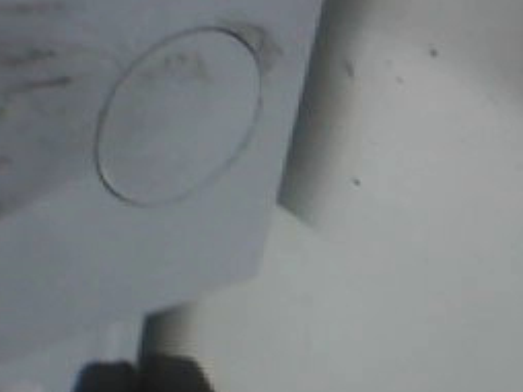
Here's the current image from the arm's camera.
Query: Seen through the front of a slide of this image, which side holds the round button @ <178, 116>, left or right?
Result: Left
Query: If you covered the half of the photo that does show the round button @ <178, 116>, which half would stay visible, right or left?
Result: Right
